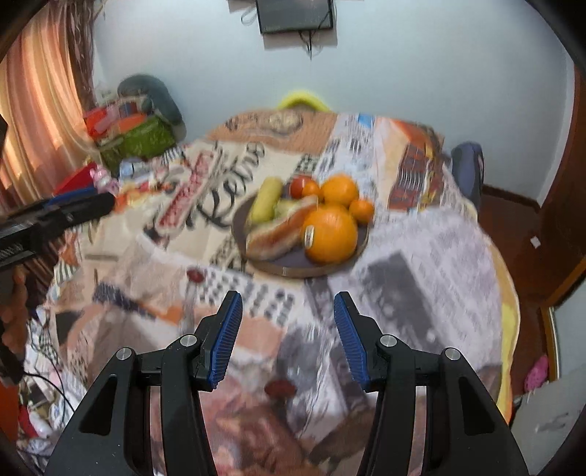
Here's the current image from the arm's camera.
<question>Is it the case that the spot at pixel (410,171) is closer to the camera than the spot at pixel (307,103)? Return a boolean.</question>
<answer>true</answer>
<question>Is the spot at pixel (131,131) in excess of 500 mm from the lens? Return a boolean.</question>
<answer>true</answer>
<question>How far away from the viewer does the spot at pixel (338,55) sit?</question>
<answer>around 903 mm</answer>
<question>Pick the farther one: the spot at pixel (400,141) or the spot at pixel (197,84).</question>
<answer>the spot at pixel (197,84)</answer>
